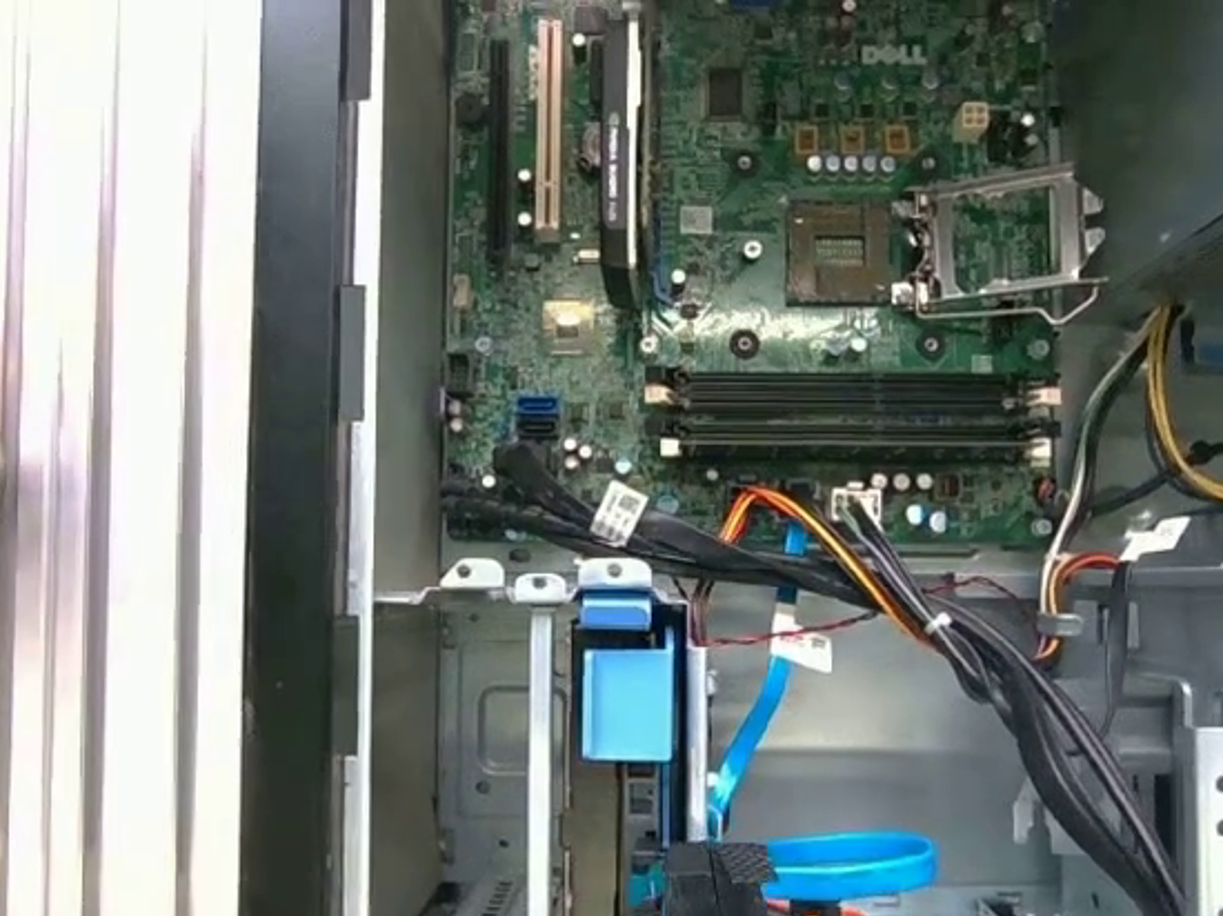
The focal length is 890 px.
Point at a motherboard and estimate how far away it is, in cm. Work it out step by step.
Position in the image: (757, 227)
Endpoints: (450, 262), (1073, 277)
Apparent size = √((1073 − 450)² + (277 − 262)²) = 623 px
Actual size ≈ 24.2 cm
Depth = focal length × actual size ÷ apparent size = 890 × 24.2 ÷ 623 = 34.6 cm
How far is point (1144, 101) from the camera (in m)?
0.30
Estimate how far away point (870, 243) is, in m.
0.35
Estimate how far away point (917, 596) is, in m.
0.29
